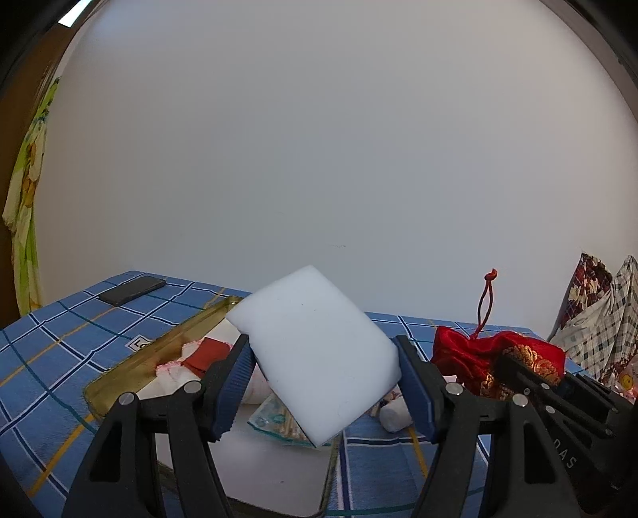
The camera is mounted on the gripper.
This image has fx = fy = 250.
Question: Please tell me whether pixel (x=346, y=373) or pixel (x=129, y=291) is farther from the camera. Format: JSON
Answer: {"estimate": "pixel (x=129, y=291)"}

Question: Please tell me whether pixel (x=528, y=286) or pixel (x=336, y=133) is farther from the camera. Format: JSON
Answer: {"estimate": "pixel (x=528, y=286)"}

Question: Where along the depth axis is pixel (x=173, y=227), counting from the camera (centimeters)? Format: JSON
Answer: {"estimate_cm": 49.0}

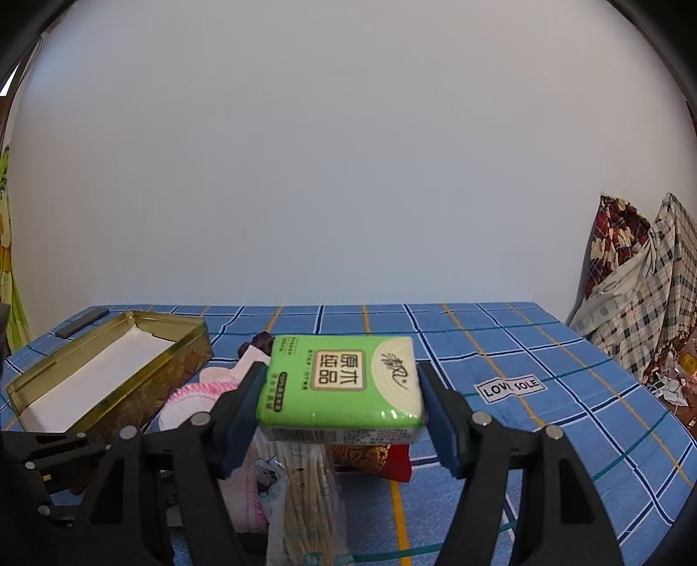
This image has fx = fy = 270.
Question: Please tell me whether pixel (x=485, y=387) or pixel (x=369, y=190) is farther from the camera. Format: JSON
Answer: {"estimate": "pixel (x=369, y=190)"}

Question: Where along the depth axis is pixel (x=373, y=196), counting from the camera (centimeters)? Format: JSON
Answer: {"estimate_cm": 45.1}

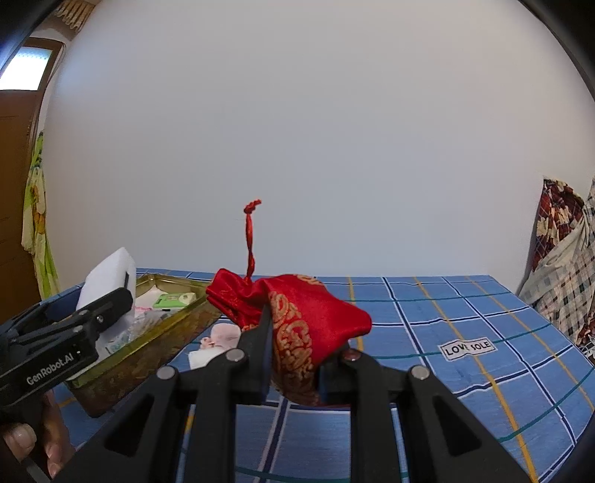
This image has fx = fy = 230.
Question: Please tell me whether pixel (x=254, y=90) or pixel (x=176, y=358) is farther from the camera. Format: JSON
Answer: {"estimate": "pixel (x=254, y=90)"}

Question: Where along the depth axis is pixel (x=452, y=252), counting from the camera (centimeters)? Format: JSON
Answer: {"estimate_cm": 45.6}

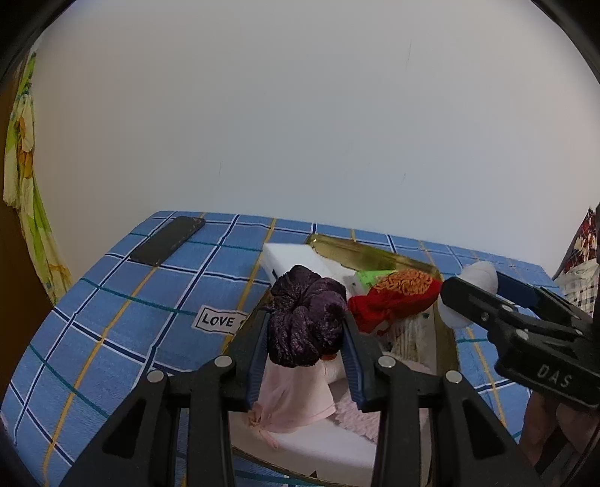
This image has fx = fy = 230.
Question: Please tell me whether pixel (x=216, y=76) or pixel (x=385, y=311) is farther from the camera. Format: JSON
Answer: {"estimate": "pixel (x=216, y=76)"}

Question: Where along the depth axis is pixel (x=165, y=327), counting from the camera (centimeters)? Format: JSON
Answer: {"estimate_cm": 21.9}

